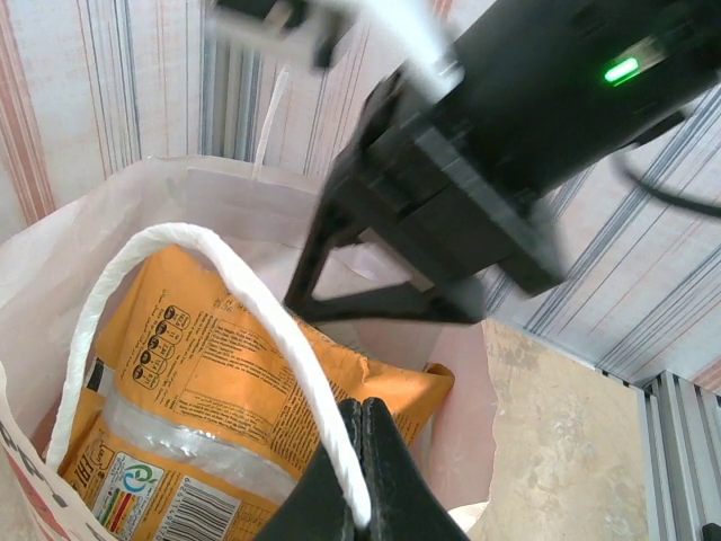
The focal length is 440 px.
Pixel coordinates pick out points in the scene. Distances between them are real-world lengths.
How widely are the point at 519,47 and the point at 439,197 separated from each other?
0.04m

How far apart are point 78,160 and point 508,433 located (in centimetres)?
56.0

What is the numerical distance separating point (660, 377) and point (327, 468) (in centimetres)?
70.4

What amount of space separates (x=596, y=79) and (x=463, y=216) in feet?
0.15

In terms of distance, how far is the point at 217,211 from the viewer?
26.0 cm

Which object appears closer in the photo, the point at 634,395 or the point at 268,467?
the point at 268,467

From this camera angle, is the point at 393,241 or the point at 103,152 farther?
the point at 103,152

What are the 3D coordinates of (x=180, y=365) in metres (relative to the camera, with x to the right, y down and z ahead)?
(-0.079, 0.044, 0.197)

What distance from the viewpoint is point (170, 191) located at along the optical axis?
24.3cm

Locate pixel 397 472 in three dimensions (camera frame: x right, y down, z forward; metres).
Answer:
(0.006, 0.031, 0.065)

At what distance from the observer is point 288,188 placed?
25.8cm

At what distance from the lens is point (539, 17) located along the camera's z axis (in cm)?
10.9

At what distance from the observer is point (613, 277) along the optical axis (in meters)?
0.57

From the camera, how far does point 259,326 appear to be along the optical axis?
0.665ft

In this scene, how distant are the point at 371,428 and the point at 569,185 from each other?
538 mm

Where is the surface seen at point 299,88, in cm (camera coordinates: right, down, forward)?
(-7.8, -24.7, 60.3)

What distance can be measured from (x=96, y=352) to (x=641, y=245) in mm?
579

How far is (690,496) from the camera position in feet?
1.54

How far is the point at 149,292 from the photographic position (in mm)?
198

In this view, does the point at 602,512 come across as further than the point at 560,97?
Yes

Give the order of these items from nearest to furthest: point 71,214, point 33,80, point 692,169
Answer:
point 71,214 < point 33,80 < point 692,169

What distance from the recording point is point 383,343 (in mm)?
279

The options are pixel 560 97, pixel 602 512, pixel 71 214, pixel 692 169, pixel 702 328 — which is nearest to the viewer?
pixel 560 97
